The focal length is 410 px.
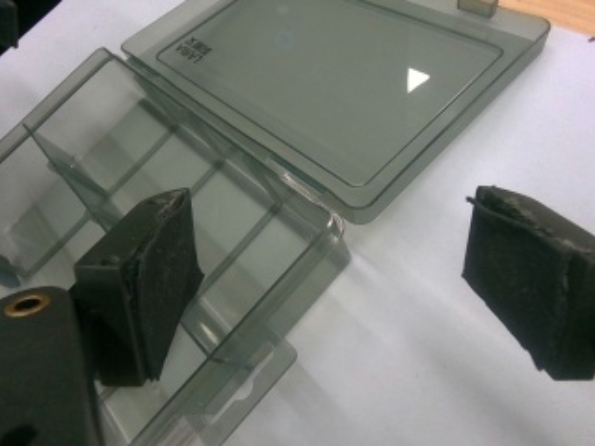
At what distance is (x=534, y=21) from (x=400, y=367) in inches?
7.20

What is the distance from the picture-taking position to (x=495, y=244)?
89mm

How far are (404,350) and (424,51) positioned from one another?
15.6 cm

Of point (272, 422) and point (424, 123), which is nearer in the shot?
point (272, 422)

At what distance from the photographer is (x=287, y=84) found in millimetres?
237

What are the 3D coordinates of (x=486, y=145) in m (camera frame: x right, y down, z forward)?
(0.086, -0.035, 0.181)

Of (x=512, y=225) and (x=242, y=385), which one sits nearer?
(x=512, y=225)

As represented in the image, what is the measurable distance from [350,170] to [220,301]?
0.09 meters

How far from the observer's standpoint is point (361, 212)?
0.605 feet

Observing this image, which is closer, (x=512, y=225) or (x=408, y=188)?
(x=512, y=225)

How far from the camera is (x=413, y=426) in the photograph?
0.14m

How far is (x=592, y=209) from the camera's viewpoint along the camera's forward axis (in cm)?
15.5

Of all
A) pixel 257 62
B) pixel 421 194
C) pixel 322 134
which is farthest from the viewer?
pixel 257 62

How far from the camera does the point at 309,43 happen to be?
0.810 ft

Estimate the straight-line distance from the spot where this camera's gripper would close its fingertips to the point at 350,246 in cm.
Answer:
7.1

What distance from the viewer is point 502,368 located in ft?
0.47

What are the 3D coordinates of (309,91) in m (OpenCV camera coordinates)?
(0.007, -0.074, 0.229)

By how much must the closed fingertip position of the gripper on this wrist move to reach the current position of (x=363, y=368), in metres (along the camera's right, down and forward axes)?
(0.016, 0.051, 0.046)

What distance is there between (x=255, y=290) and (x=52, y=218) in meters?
0.15

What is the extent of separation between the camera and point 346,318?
0.553ft

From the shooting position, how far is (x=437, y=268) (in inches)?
6.51

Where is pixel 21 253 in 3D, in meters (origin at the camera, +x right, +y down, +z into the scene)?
(-0.168, 0.019, 0.246)

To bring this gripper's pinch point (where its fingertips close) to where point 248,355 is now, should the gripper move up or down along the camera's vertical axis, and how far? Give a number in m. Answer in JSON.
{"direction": "down", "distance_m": 0.039}

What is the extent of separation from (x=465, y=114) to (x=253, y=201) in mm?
111

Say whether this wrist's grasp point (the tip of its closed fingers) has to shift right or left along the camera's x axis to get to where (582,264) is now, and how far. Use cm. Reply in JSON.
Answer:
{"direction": "right", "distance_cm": 3.8}

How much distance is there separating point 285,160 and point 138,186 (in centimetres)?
9.2

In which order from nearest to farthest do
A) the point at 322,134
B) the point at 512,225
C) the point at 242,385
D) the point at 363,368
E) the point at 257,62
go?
the point at 512,225 < the point at 242,385 < the point at 363,368 < the point at 322,134 < the point at 257,62
